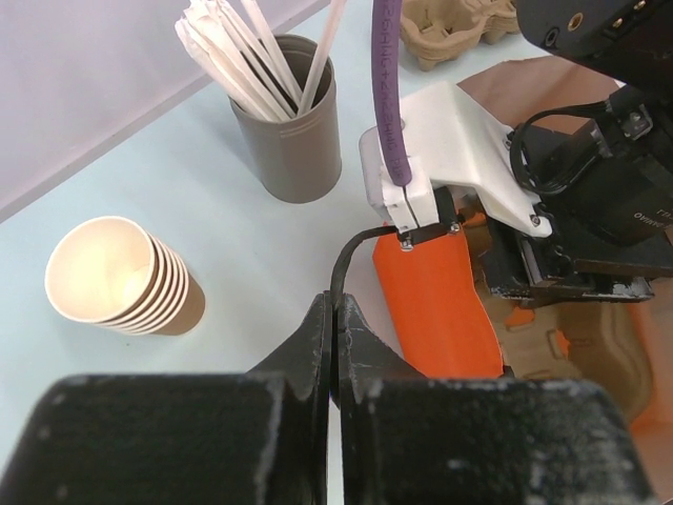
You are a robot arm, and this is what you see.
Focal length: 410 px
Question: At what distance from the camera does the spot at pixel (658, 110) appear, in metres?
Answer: 0.140 metres

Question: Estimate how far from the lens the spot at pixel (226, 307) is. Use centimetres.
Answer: 46.5 centimetres

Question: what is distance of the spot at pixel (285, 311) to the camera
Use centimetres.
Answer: 46.1 centimetres

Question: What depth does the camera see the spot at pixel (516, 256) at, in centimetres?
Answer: 18.1 centimetres

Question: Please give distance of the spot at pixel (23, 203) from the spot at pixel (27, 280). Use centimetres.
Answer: 11.4 centimetres

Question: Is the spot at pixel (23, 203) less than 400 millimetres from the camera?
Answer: nope

